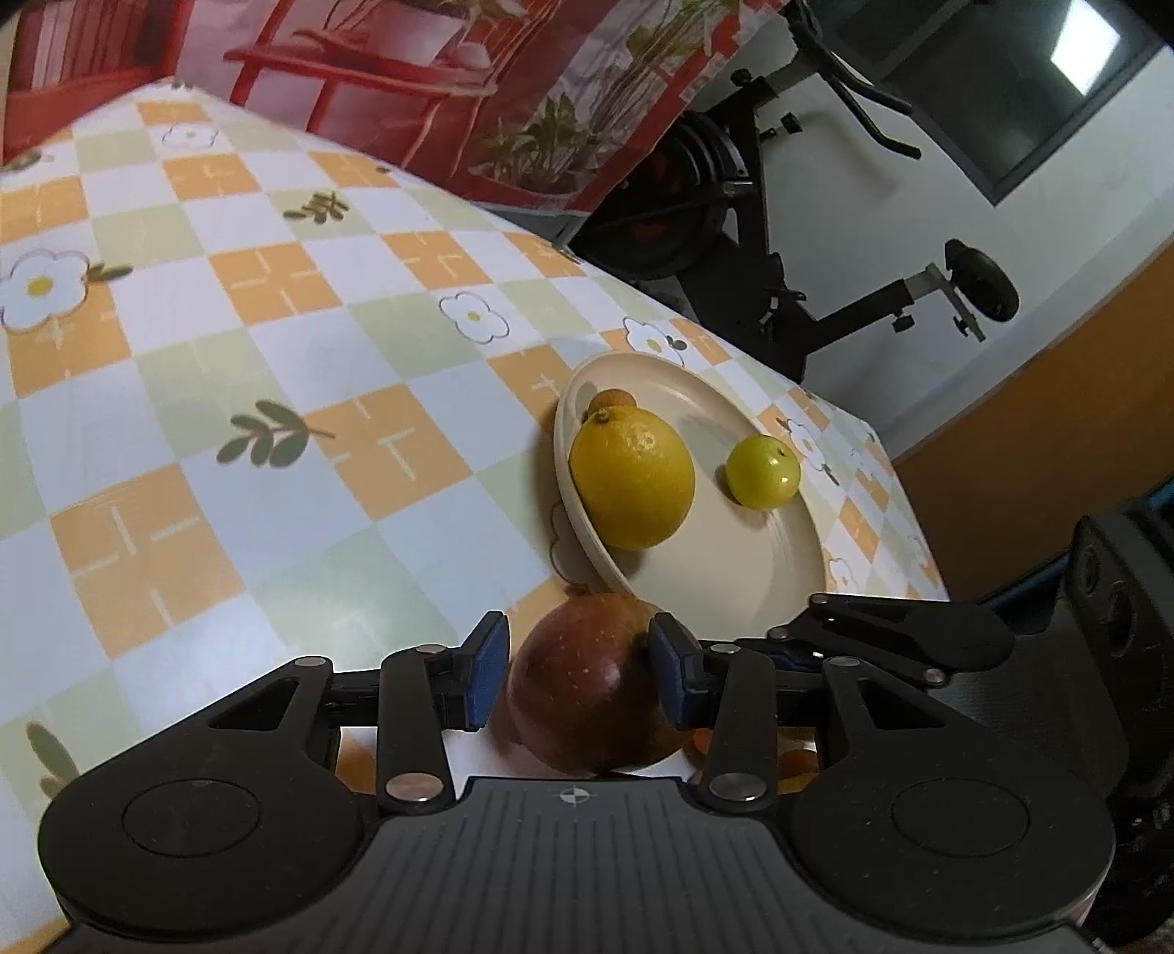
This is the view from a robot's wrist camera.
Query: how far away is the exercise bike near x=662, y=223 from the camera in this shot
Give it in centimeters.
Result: 122.2 centimeters.
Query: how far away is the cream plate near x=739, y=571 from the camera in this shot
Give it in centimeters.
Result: 30.2 centimeters.
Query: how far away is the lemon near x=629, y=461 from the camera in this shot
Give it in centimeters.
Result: 21.4 centimeters.
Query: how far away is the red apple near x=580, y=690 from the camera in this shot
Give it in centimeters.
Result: 14.5 centimeters.
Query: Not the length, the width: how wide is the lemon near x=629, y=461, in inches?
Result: roughly 2.0 inches
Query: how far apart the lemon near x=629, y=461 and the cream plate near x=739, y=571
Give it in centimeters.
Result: Approximately 12.7 centimeters.
